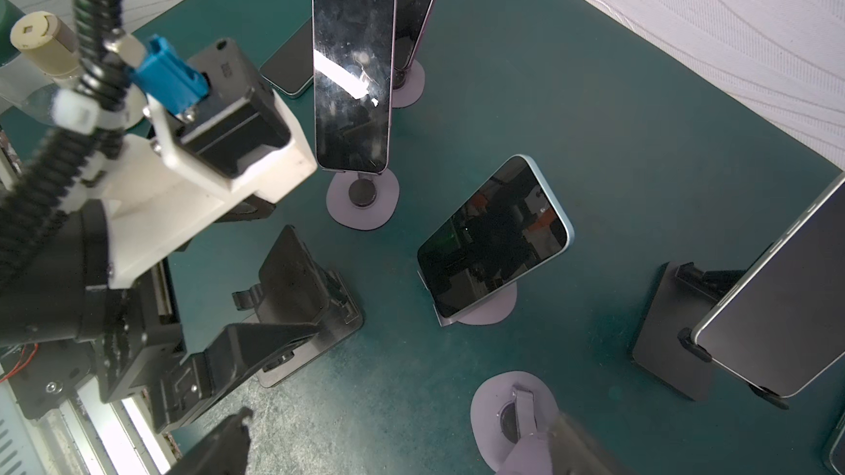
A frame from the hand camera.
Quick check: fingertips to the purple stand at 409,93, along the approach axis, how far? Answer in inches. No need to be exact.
roughly 16in
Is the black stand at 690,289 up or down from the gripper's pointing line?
down
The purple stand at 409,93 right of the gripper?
yes
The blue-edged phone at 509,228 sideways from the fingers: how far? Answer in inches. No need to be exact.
3in right
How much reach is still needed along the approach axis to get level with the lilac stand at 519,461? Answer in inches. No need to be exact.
roughly 3in
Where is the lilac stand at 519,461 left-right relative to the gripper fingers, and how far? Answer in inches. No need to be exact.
4in right
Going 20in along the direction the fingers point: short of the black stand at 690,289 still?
no
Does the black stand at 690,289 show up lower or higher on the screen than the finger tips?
higher
